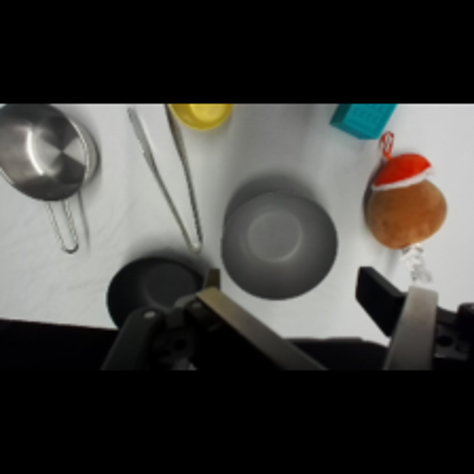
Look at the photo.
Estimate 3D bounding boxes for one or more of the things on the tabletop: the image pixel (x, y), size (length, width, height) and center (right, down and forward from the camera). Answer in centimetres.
- brown plush toy: [405, 210]; [15.7, 9.1, 7.8]; [24.6, -6.5, 37.8] cm
- gray bowl: [278, 246]; [17.2, 17.0, 5.1]; [6.4, 1.5, 41.9] cm

